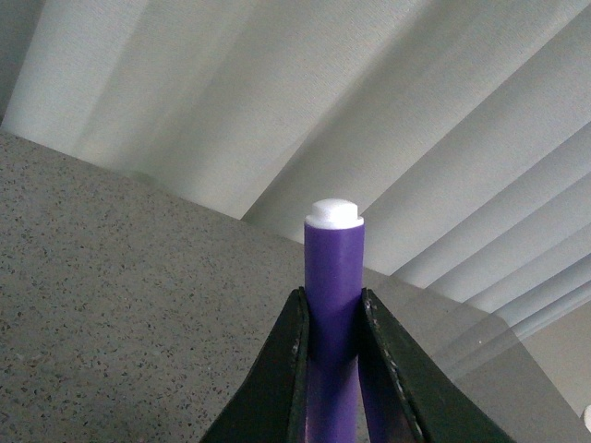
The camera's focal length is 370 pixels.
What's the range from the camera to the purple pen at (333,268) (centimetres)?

8.6 centimetres

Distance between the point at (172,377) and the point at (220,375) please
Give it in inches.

1.5 inches

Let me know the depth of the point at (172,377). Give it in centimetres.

23.7 centimetres

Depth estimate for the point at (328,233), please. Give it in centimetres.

8.5 centimetres

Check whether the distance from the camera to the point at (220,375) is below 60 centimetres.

yes

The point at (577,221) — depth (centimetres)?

65.5 centimetres

